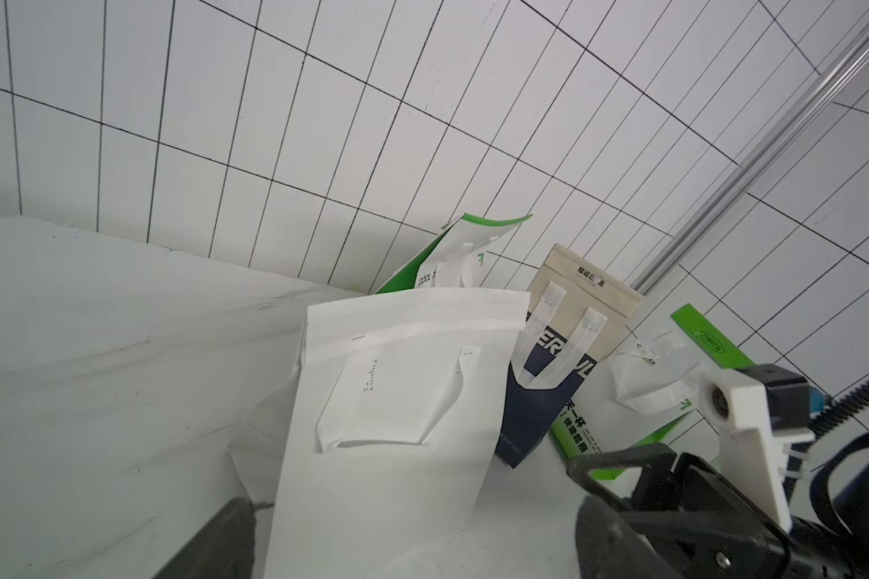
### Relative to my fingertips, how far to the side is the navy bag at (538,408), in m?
0.170 m to the right

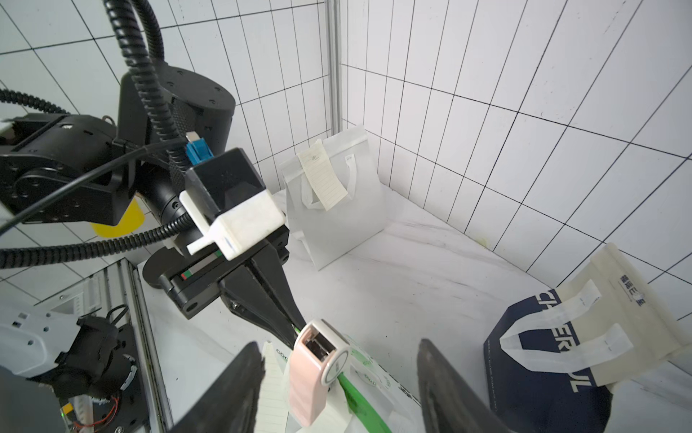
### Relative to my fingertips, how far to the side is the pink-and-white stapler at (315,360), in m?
0.013 m to the left

